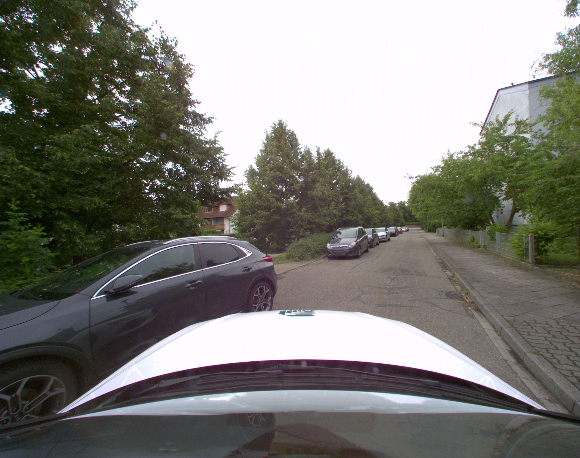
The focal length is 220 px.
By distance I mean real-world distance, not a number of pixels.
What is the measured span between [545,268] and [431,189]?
1307 cm

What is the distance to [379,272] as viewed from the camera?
735 cm

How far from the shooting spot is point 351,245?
10763 millimetres

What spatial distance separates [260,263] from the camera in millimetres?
3905

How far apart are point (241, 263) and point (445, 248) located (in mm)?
13612

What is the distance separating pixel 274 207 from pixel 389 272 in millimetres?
8847

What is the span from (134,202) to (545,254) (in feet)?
40.9

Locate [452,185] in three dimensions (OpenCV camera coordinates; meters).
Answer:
(11.80, -3.11, 16.17)

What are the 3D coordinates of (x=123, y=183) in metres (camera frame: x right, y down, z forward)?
(-4.70, -1.20, 5.98)

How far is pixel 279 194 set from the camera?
15661mm

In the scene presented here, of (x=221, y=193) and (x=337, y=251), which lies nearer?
(x=221, y=193)

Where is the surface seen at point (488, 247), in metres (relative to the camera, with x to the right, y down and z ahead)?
(9.37, 0.96, 10.48)

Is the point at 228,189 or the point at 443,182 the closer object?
the point at 228,189

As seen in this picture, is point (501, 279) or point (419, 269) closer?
point (501, 279)

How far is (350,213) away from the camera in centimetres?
2378

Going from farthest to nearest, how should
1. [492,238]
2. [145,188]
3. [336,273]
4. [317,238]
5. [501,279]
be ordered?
[317,238] → [492,238] → [145,188] → [336,273] → [501,279]

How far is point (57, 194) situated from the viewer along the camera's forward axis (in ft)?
15.2

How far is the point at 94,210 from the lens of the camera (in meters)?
5.80

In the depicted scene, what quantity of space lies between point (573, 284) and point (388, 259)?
559cm

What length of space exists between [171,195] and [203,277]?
493 cm

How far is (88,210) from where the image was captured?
559cm

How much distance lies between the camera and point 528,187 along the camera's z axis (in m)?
5.60

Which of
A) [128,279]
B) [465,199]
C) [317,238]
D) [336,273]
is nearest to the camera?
[128,279]
